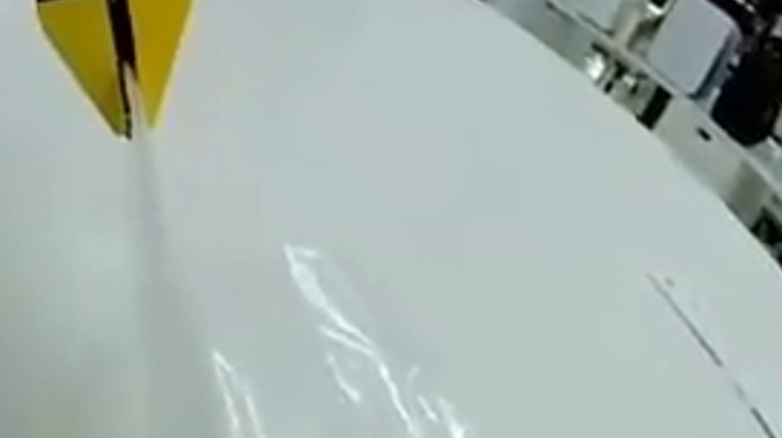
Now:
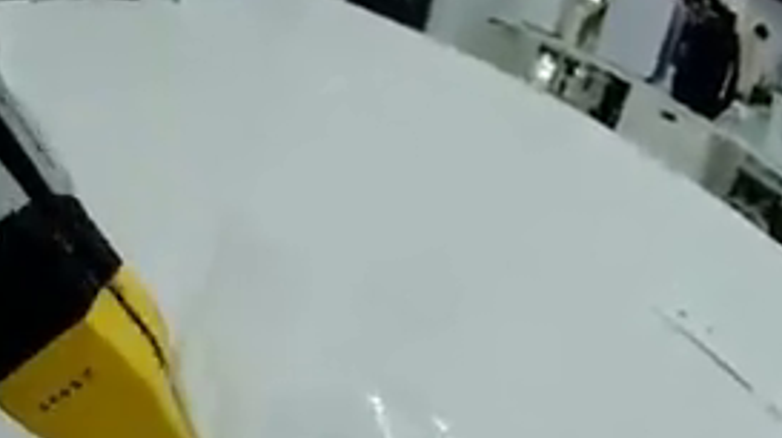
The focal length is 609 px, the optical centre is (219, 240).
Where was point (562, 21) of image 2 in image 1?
[618, 20]
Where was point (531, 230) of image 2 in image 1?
[545, 182]
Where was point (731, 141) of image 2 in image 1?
[760, 174]
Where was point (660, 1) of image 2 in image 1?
[717, 25]
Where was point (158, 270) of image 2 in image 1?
[201, 129]
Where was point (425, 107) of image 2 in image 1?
[467, 60]
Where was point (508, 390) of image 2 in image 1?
[498, 297]
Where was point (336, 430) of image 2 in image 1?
[339, 285]
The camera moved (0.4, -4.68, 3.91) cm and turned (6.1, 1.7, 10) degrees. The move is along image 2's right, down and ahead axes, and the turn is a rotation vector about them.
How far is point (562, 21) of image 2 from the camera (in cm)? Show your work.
Same point in image 1: (618, 20)
Lens distortion: too large to triangulate
Depth ≈ 200.7 cm
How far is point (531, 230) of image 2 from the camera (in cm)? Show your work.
Same point in image 1: (545, 182)
Lens distortion: too large to triangulate
Depth ≈ 54.2 cm
